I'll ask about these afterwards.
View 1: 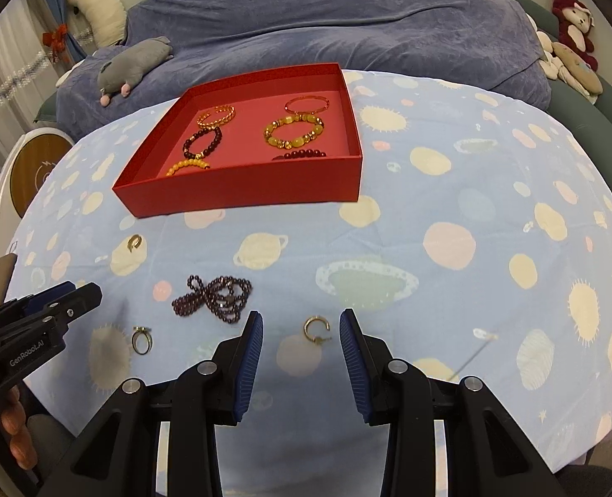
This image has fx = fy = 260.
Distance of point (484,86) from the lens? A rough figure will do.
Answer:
63 cm from the camera.
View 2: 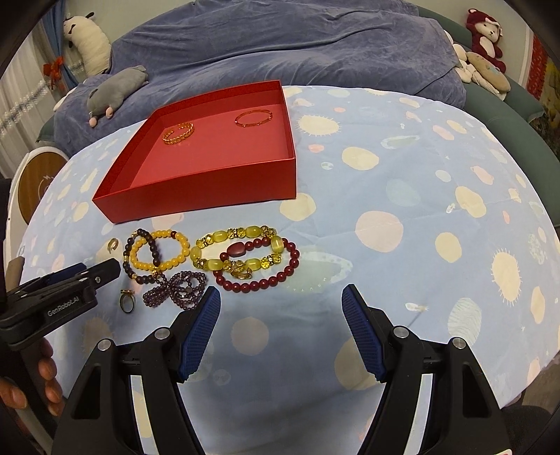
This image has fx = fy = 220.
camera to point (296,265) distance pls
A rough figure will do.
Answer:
Looks like 17 cm.
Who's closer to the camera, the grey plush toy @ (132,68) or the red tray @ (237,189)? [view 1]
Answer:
That's the red tray.
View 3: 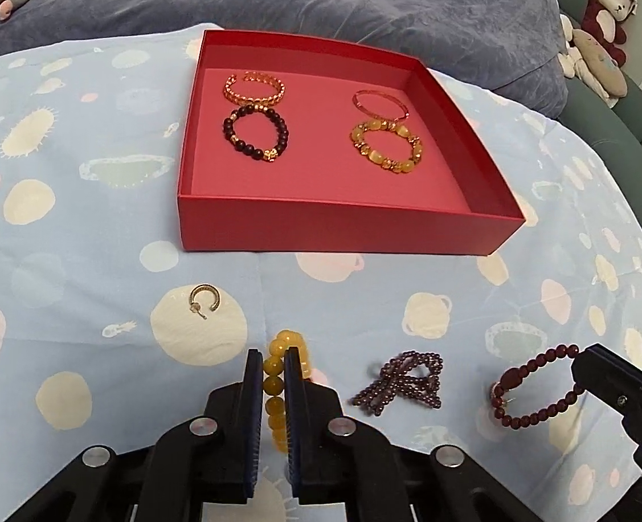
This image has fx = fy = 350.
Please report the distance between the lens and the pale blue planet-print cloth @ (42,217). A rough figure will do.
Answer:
That's 19 cm.
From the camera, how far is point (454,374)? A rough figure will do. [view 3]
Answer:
Somewhere near 21 cm.
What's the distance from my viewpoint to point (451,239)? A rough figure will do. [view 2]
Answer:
The camera is 17 cm from point (451,239).
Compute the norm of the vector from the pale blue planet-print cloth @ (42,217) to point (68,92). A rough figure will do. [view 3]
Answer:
Around 17 cm, point to point.
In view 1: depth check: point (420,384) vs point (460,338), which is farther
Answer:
That would be point (460,338).
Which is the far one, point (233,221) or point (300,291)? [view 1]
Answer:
Point (233,221) is further away.
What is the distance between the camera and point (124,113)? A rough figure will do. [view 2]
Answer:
Roughly 70 cm.
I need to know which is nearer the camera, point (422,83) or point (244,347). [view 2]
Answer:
Point (244,347) is closer.
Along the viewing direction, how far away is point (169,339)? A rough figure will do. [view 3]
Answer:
Approximately 17 cm.
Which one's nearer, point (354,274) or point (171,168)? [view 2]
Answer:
Looks like point (354,274).
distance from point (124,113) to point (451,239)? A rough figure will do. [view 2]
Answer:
The distance is about 120 cm.
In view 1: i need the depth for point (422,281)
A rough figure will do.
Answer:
The camera is 17 cm from point (422,281).
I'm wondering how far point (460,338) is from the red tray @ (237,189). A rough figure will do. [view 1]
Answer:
Roughly 21 cm.
